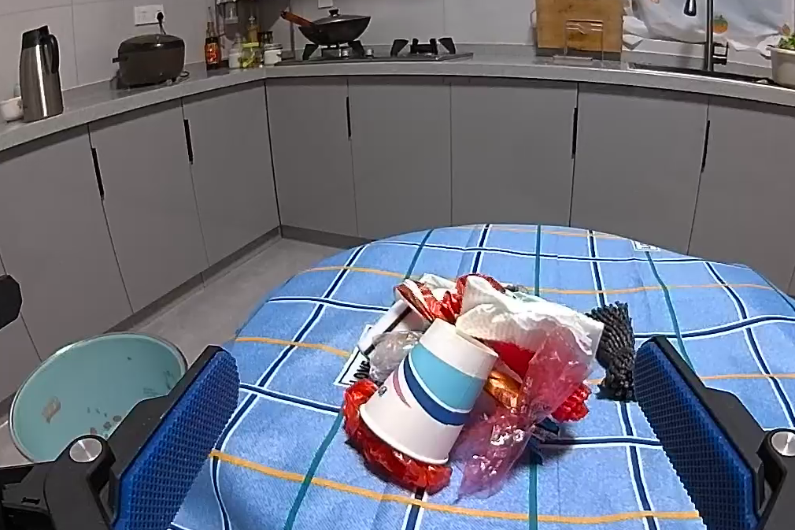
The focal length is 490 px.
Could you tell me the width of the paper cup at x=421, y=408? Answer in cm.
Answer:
Roughly 5.7 cm.
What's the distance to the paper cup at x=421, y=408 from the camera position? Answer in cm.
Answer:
Roughly 30.0 cm.
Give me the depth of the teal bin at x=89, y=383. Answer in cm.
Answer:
Roughly 46.3 cm.
